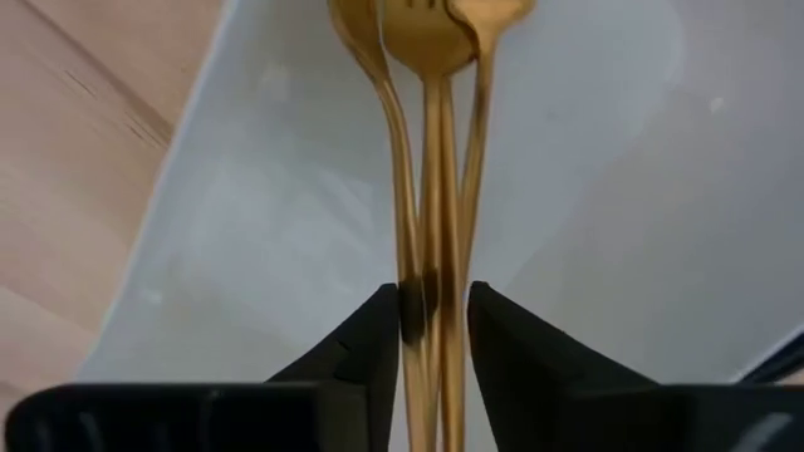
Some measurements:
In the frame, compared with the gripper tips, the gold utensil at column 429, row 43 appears higher.
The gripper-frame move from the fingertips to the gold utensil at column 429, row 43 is 0 cm to the left, 6 cm up and 2 cm forward.
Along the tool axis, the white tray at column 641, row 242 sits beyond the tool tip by 7 cm.
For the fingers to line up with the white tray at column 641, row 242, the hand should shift 10 cm to the right.
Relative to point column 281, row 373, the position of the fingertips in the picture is higher.
